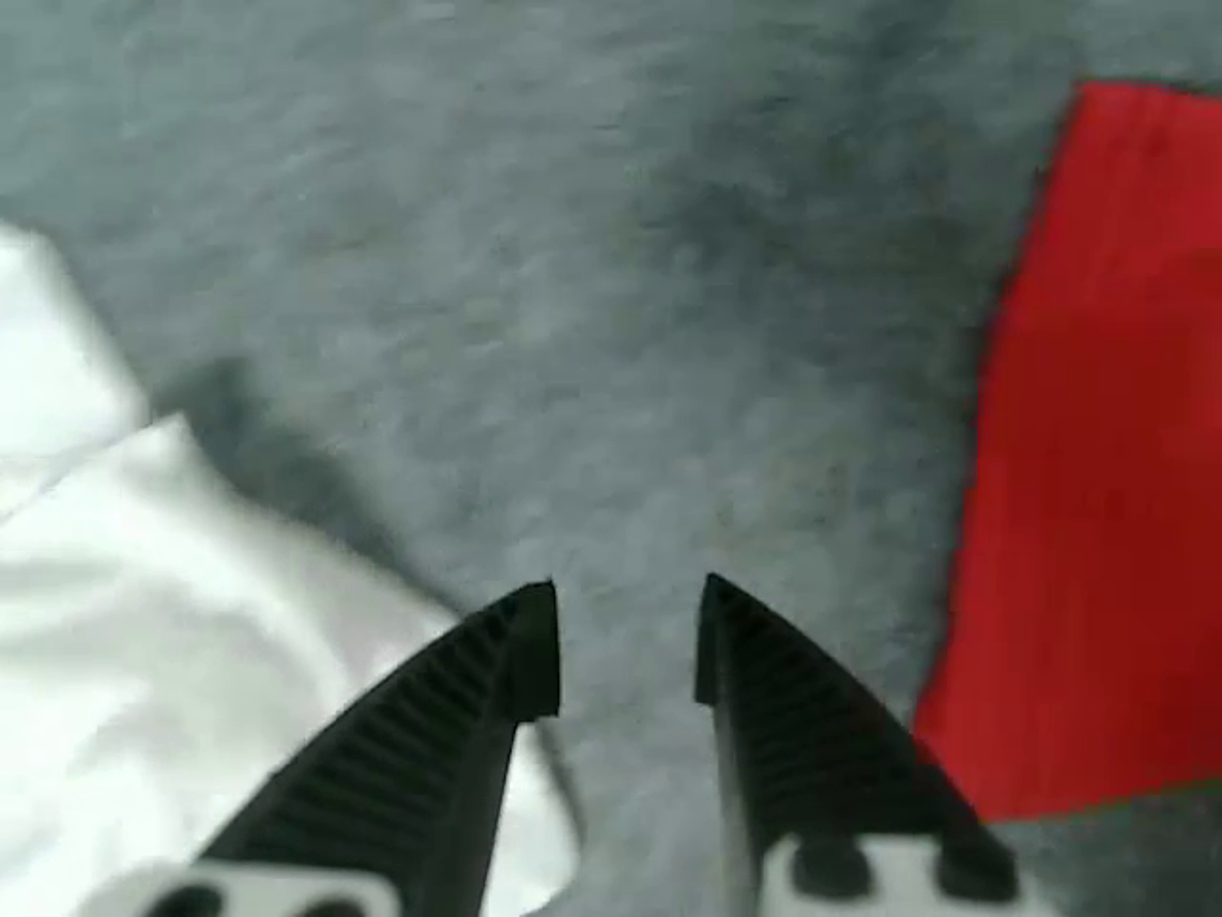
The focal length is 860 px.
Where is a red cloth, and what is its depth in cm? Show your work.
Pixel: (1075, 688)
Edges: (1068, 125), (1068, 809)
Apparent size = 809 - 125 = 684 px
True size ~ 16.0 cm
Distance from the camera = focal length * true size / apparent size = 860 * 16.0 / 684 = 20.1 cm
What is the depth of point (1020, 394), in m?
0.20
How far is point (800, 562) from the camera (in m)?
0.21
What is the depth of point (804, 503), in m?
0.21
